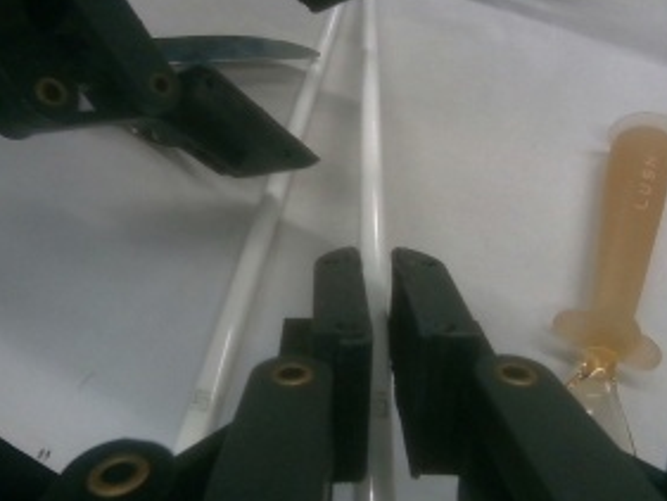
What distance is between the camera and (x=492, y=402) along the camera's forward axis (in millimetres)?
62

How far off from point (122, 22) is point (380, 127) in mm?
100

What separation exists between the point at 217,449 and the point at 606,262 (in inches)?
4.94

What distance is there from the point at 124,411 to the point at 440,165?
0.121 meters

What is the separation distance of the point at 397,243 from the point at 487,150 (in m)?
0.049

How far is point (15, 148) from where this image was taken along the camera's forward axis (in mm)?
176

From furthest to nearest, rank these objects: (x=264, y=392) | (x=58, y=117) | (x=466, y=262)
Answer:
(x=466, y=262), (x=58, y=117), (x=264, y=392)

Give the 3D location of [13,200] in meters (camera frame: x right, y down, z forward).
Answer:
(-0.104, -0.016, 0.165)

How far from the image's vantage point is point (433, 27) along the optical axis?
207 mm

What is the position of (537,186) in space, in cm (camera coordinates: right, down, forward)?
(6.7, -2.1, 16.9)

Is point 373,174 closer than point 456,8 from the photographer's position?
Yes

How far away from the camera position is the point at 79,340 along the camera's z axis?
14.3cm

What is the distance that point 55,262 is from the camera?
155 millimetres

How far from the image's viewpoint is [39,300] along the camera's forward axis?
148 millimetres

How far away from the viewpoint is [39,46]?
96mm

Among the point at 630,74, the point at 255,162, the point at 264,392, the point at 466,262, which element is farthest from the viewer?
the point at 630,74

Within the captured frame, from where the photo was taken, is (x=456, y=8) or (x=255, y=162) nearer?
(x=255, y=162)

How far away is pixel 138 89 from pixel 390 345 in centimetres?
7.0

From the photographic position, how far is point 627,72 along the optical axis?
0.196 m

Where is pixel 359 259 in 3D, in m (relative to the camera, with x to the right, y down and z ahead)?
(0.005, 0.002, 0.098)

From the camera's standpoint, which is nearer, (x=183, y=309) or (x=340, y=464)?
(x=340, y=464)

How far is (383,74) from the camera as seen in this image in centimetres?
19.4

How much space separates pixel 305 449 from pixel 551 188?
5.62 inches
